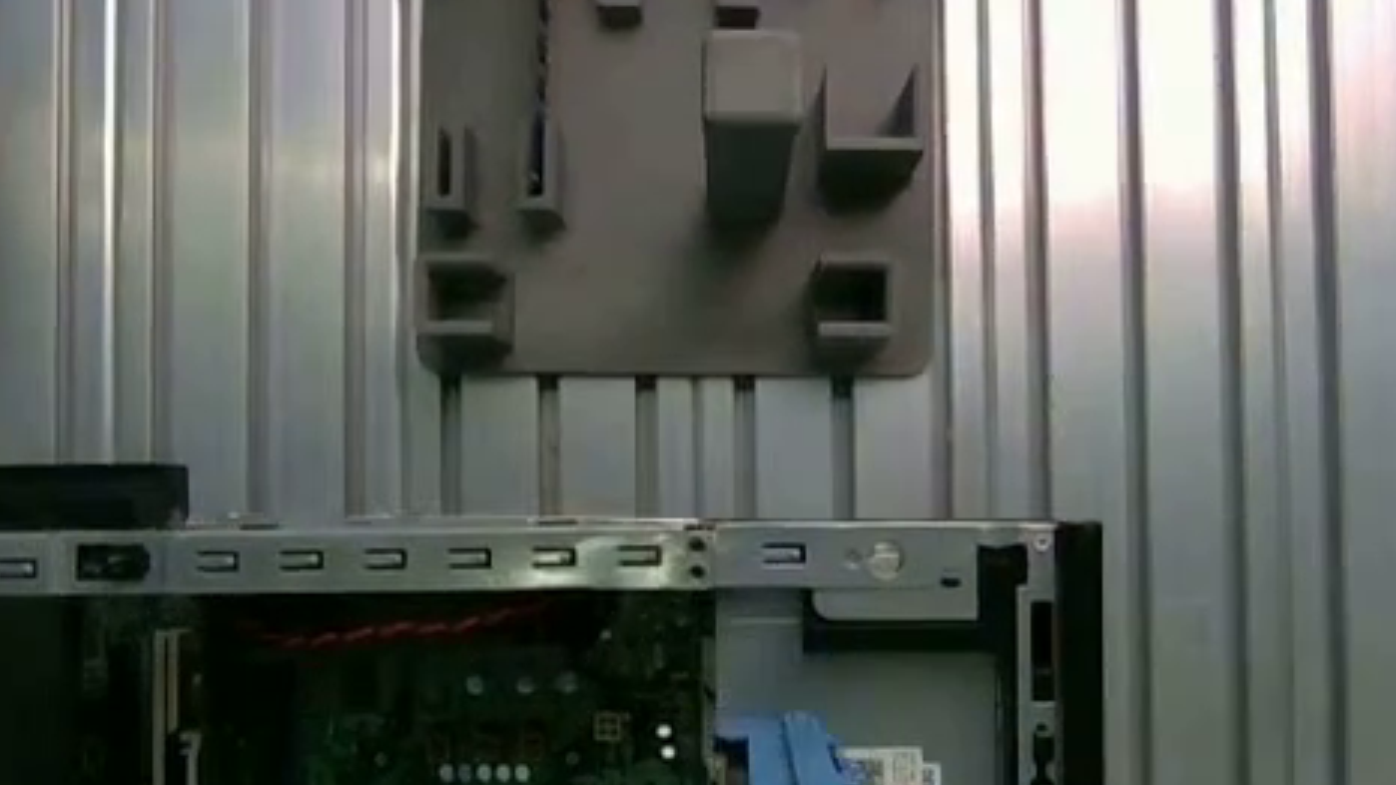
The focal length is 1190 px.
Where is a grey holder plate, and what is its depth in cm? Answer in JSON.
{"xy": [666, 67], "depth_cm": 47.3}
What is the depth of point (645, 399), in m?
0.484
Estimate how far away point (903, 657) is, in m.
0.321
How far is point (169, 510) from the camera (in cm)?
34.1
